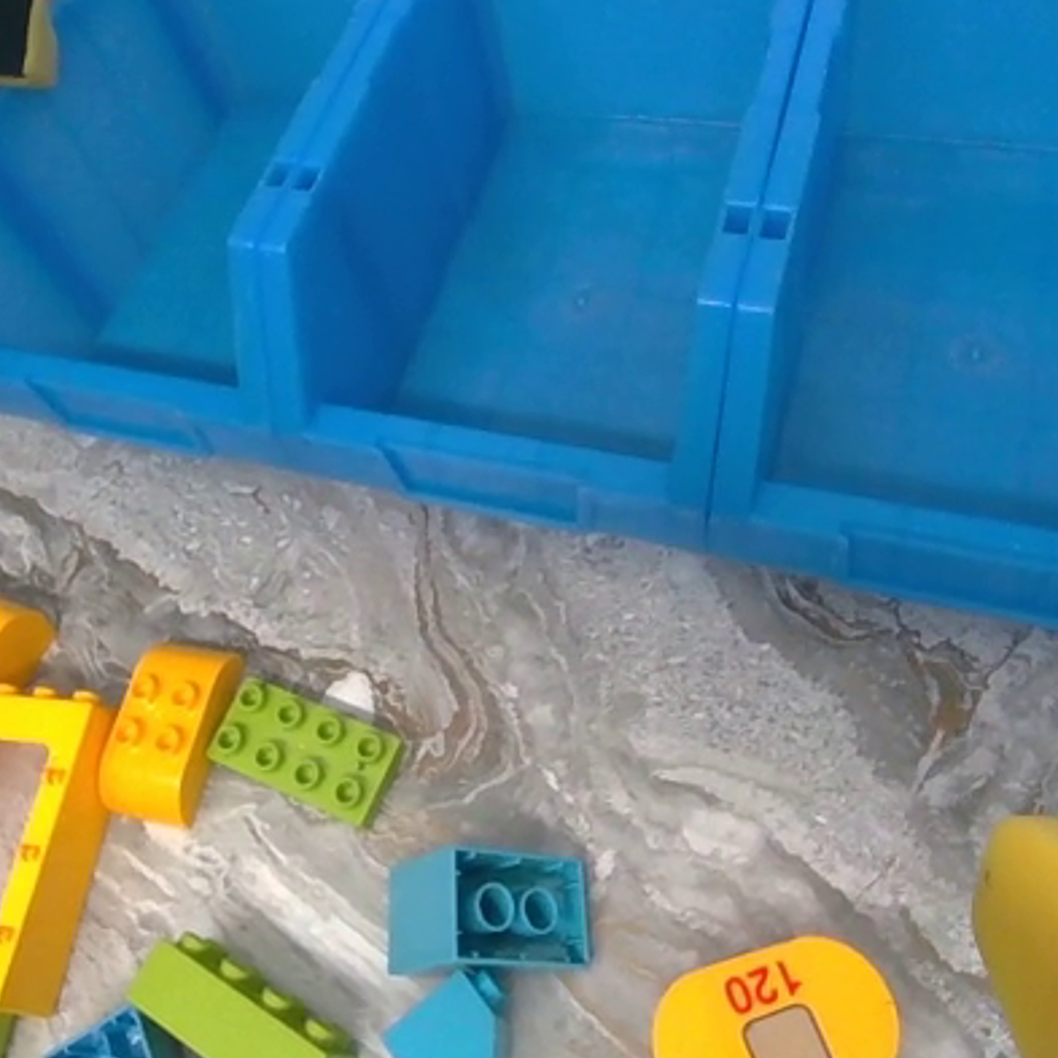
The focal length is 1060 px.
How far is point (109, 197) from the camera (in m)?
0.471
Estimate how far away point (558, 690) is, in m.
0.361
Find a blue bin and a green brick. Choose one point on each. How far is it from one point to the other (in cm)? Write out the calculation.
Blue bin: pixel (841, 224), depth: about 43.1 cm
Green brick: pixel (297, 747), depth: about 35.9 cm
Difference in the image plane: about 28.9 cm
Depth difference = 43.1 - 35.9 = 7.2 cm
Distance = sqrt(difference in the image plane^2 + depth difference^2) = sqrt(28.9^2 + 7.2^2) = 29.8 cm
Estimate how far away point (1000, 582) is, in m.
0.301
